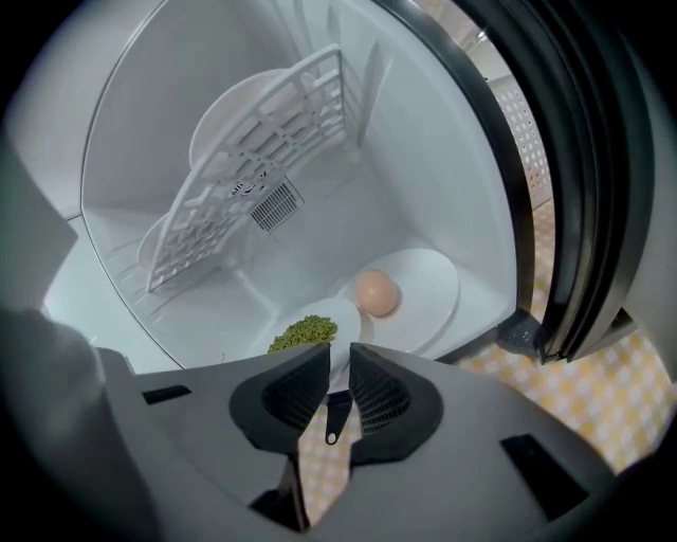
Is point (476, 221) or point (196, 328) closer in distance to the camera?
point (476, 221)

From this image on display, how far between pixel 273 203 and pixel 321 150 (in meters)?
0.119

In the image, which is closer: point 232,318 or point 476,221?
point 476,221

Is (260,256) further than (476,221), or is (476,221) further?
(260,256)

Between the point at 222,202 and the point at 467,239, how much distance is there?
25.5 cm

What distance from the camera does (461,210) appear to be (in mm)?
90

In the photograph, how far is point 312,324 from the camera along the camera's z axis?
174mm

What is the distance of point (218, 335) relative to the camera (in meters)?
0.225

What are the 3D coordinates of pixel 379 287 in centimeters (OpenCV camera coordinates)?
(3.7, 2.0, 14.7)

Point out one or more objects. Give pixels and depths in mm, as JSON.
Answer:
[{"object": "egg plate", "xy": [423, 285], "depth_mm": 141}, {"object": "shelf", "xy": [254, 190], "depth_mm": 205}]

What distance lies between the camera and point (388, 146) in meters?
0.125

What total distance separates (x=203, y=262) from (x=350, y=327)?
0.314 metres

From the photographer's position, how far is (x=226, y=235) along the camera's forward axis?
0.279 metres

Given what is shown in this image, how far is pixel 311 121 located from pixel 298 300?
12.07 inches

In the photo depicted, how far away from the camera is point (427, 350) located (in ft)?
0.339

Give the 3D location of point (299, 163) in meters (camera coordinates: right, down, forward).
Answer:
(-0.064, -0.164, 0.226)

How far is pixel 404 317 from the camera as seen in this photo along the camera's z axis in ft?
0.424

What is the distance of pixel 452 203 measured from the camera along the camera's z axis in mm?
96
